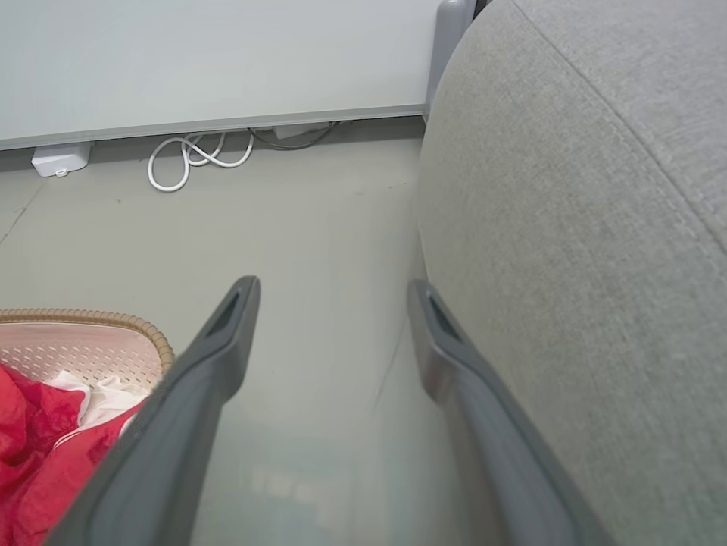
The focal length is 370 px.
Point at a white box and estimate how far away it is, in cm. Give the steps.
Position in the image: (60, 160)
Edges: (32, 163), (88, 157)
Span in pixels = √((88 − 32)² + (163 − 157)²) = 56 px
Physical span ≈ 10.0 cm
Distance from the camera = focal length × physical span / span in pixels = 370 × 10.0 / 56 = 66.1 cm
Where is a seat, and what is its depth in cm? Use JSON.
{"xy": [612, 228], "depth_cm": 13.9}
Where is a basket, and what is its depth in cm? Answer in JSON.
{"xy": [43, 319], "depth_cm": 32.0}
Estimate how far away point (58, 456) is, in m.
0.289
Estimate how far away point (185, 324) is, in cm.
48.9
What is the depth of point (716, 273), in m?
0.108
